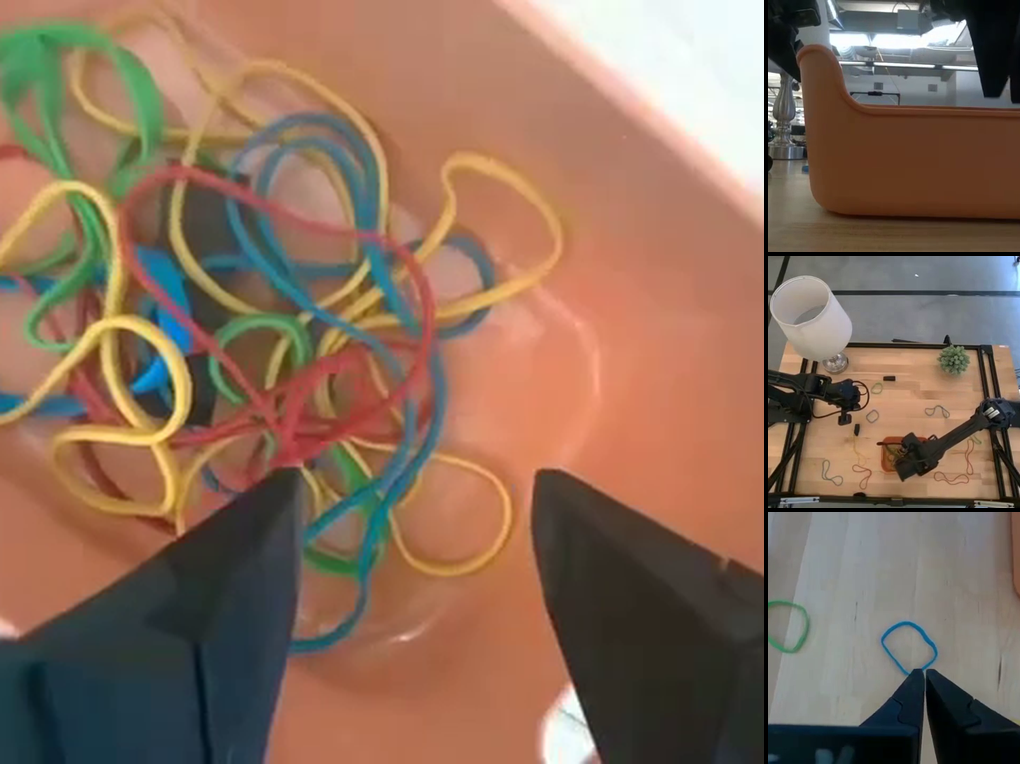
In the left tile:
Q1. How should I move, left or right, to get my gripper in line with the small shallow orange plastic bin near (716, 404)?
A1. Going by the photo, right.

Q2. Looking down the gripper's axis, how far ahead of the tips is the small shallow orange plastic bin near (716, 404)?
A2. 30 millimeters.

